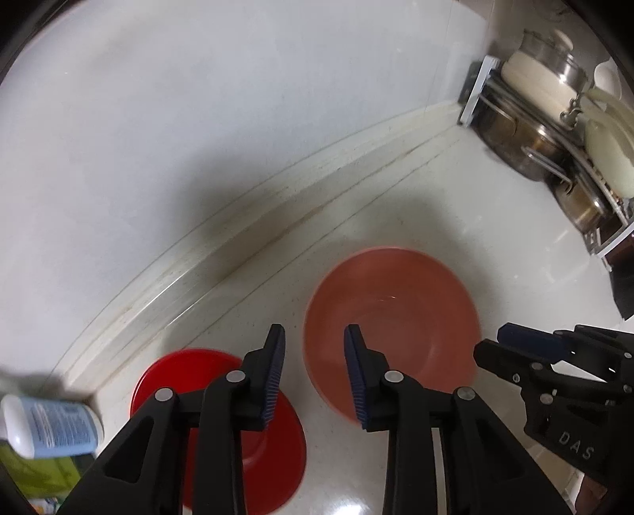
Tell me the distance from the viewpoint to the point at x=505, y=258. A rough figure will do. Use a full sentence.
Answer: The point at x=505, y=258 lies at roughly 22 centimeters from the camera.
What distance separates the red plate located at x=273, y=447 from the camera? A rough figure will do. Use a full sentence.
Answer: By my estimate, the red plate located at x=273, y=447 is 13 centimeters from the camera.
how far apart the red plate located at x=273, y=447 and the pink bowl located at x=390, y=330
A rough figure will do. Use a full sentence.
Answer: The straight-line distance between the red plate located at x=273, y=447 and the pink bowl located at x=390, y=330 is 12 centimeters.
Distance from the point at x=289, y=236 to the point at x=245, y=341? A rough figure will do. Use a full sentence.
Answer: The actual distance between the point at x=245, y=341 and the point at x=289, y=236 is close to 10 centimeters.
Please give distance of the point at x=199, y=292 from the point at x=350, y=403. A rough figure will do. Use a full sentence.
Answer: Measured in 3D, the distance from the point at x=199, y=292 to the point at x=350, y=403 is 15 centimeters.
The point at x=505, y=258 to the point at x=225, y=210, how far? A rough figure will do. Use a full sentence.
Answer: distance from the point at x=505, y=258 to the point at x=225, y=210 is roughly 30 centimeters
Find the depth of the pink bowl located at x=390, y=330. A rough figure will do. Use a full sentence.
Answer: In this image, the depth of the pink bowl located at x=390, y=330 is roughly 18 centimeters.
